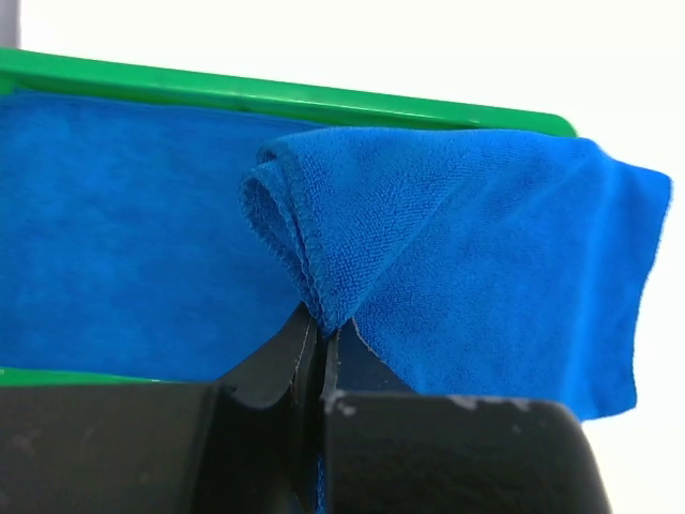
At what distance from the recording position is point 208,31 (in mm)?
276

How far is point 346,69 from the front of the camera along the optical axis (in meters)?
0.28

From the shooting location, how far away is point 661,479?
0.32 meters

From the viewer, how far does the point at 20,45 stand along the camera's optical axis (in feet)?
0.91

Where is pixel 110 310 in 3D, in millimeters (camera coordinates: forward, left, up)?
(241, 133, -28)

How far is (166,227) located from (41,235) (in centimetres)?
7.2

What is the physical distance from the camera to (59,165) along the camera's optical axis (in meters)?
0.23

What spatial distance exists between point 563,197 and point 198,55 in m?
0.24

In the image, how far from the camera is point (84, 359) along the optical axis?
0.797ft

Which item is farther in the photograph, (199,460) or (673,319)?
(673,319)

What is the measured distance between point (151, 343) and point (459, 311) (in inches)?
6.84

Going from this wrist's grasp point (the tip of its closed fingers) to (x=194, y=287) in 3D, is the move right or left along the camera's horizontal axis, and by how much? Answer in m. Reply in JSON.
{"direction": "left", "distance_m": 0.079}

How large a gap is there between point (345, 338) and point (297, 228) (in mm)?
37

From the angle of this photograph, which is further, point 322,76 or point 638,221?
point 322,76

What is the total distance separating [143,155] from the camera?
0.763 ft

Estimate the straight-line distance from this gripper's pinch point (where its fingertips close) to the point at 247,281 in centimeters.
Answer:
10.3

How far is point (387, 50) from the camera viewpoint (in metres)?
0.28

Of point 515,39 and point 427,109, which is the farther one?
point 515,39

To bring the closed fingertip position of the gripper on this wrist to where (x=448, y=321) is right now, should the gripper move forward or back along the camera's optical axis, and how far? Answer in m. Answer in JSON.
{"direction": "forward", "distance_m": 0.055}

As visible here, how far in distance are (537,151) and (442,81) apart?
0.382ft

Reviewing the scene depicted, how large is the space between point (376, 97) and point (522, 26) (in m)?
0.14

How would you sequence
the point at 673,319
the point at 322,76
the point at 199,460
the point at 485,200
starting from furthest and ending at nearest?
1. the point at 673,319
2. the point at 322,76
3. the point at 485,200
4. the point at 199,460

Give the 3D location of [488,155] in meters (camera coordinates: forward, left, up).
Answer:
(0.179, -0.063, 0.045)

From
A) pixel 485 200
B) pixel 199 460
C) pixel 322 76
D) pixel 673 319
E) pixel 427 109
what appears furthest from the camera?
pixel 673 319

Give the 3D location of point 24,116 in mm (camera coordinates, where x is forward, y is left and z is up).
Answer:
(229, 174, 80)

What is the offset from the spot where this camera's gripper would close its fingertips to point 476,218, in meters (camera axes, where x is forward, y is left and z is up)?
(0.050, -0.070, 0.037)

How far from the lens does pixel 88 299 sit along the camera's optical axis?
24.1 centimetres
